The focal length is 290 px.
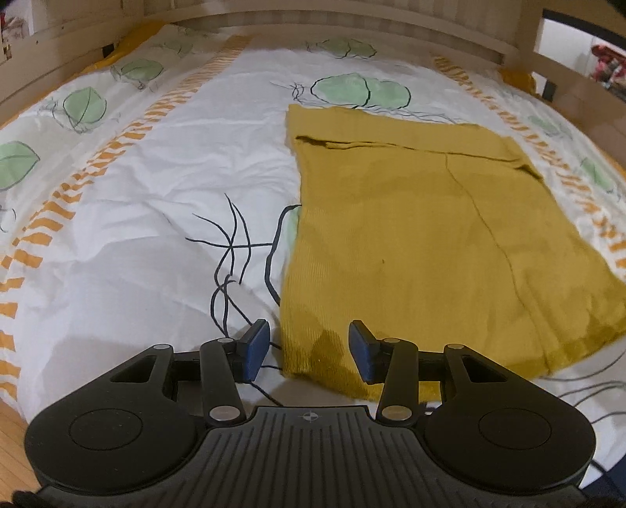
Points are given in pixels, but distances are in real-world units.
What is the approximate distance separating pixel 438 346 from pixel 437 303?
39 mm

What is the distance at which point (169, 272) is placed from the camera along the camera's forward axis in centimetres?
16.7

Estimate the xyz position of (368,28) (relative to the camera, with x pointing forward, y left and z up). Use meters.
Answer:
(0.998, -0.269, 1.069)

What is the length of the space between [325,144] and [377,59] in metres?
0.771

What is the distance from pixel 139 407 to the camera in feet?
0.183

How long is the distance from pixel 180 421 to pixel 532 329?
0.257m

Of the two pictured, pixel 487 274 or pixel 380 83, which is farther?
pixel 380 83

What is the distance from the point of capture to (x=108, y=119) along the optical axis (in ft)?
1.527

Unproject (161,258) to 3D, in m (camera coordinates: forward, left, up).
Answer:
(0.180, 0.100, 0.002)

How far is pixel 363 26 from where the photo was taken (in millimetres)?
990

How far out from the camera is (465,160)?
369 mm

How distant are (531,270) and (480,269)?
0.068 meters

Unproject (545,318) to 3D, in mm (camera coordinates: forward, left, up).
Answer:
(193, -211, -51)

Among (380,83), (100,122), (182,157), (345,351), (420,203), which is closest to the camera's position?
(345,351)

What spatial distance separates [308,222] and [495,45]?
1.540 m

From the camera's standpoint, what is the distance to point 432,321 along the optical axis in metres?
0.194

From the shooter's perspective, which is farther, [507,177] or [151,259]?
[507,177]

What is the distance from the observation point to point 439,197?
0.990 ft

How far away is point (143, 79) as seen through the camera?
0.592 meters

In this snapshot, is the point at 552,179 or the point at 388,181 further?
the point at 552,179

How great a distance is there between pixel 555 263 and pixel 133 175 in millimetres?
518

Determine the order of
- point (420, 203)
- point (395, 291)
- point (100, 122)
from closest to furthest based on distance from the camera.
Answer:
point (395, 291)
point (420, 203)
point (100, 122)

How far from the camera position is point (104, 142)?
0.397m
